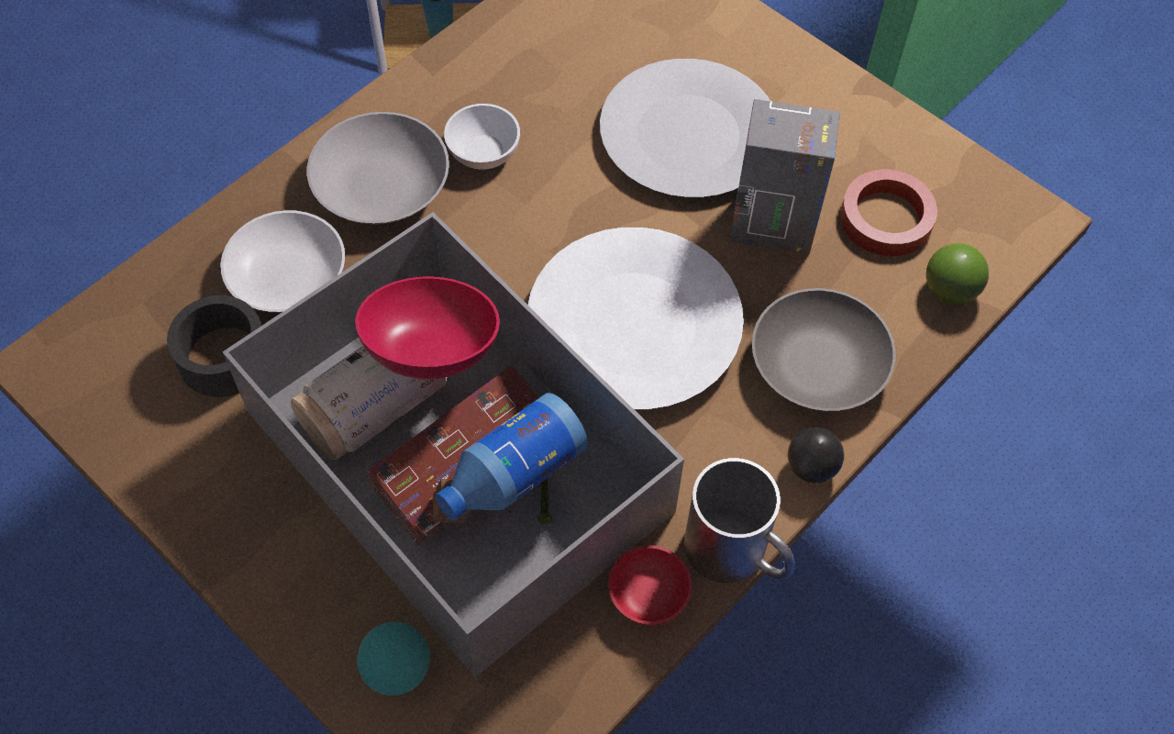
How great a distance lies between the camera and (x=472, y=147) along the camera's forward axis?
5.298ft

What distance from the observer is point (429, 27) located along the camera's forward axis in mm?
2600

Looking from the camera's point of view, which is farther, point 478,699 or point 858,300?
point 858,300

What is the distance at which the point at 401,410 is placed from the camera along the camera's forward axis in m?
1.386

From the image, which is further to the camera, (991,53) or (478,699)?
(991,53)

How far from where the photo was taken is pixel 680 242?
1528 millimetres

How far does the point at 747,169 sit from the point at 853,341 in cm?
22.1

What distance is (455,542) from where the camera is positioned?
1360 millimetres

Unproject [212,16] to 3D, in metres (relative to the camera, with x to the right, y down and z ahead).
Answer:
(-0.729, -0.682, 2.660)

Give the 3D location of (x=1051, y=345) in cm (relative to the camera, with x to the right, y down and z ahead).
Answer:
(78.1, -3.6, 230.1)

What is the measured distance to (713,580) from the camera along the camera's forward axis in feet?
4.410

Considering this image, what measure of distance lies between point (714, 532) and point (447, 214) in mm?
533

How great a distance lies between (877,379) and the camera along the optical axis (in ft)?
4.733

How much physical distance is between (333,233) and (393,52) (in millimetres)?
1181

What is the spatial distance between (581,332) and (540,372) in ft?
0.250

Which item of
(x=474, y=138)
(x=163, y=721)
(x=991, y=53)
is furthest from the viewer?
(x=991, y=53)

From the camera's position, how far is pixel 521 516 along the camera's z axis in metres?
1.375
